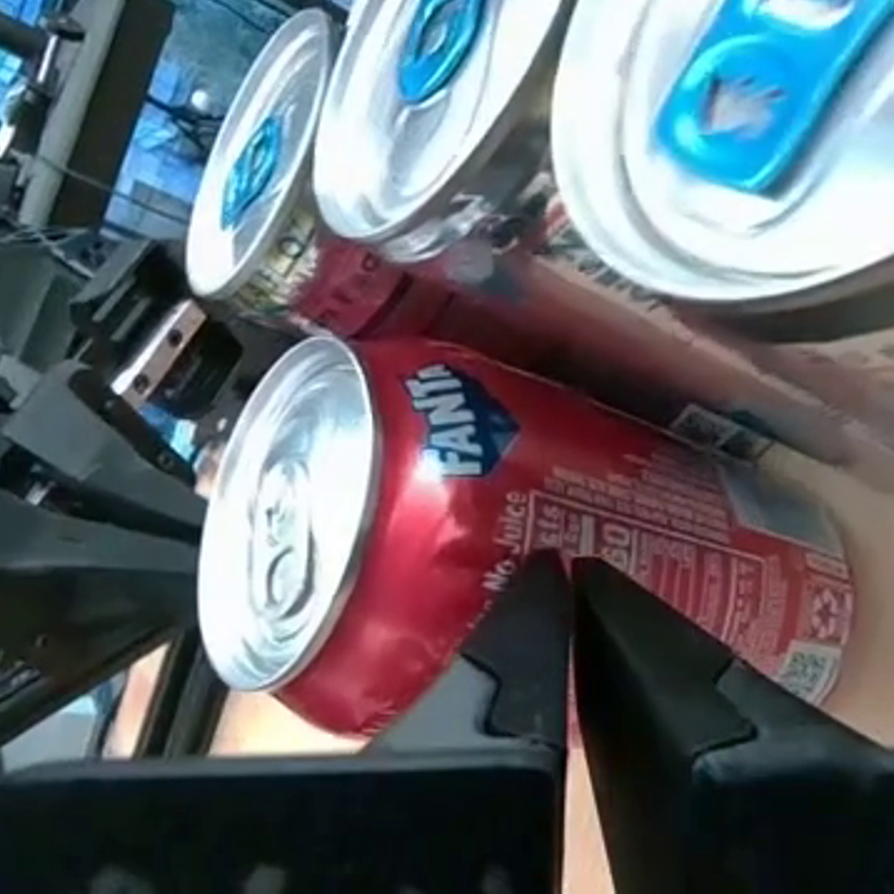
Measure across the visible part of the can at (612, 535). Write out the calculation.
Real size ≈ 12.6 cm
Opposite edges: (203, 535), (837, 535)
Apparent size = 837 - 203 = 634 px
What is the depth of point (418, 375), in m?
0.120
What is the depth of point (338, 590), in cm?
10.8
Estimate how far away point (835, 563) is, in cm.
16.7
